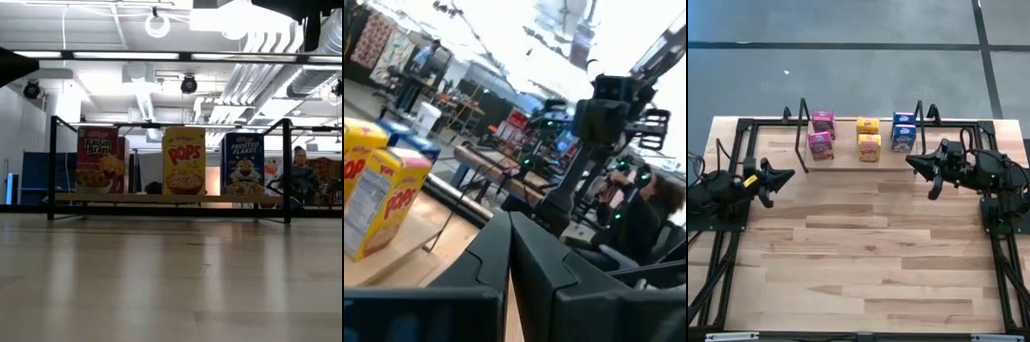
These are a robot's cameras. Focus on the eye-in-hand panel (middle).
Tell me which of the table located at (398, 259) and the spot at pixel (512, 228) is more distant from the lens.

table located at (398, 259)

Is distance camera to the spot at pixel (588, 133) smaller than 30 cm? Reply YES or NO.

NO.

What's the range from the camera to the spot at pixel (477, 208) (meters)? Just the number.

0.858

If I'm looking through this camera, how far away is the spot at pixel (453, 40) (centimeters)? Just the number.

536.3

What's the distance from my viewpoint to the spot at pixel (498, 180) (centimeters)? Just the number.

179.9

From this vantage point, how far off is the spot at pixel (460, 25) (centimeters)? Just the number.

533.0

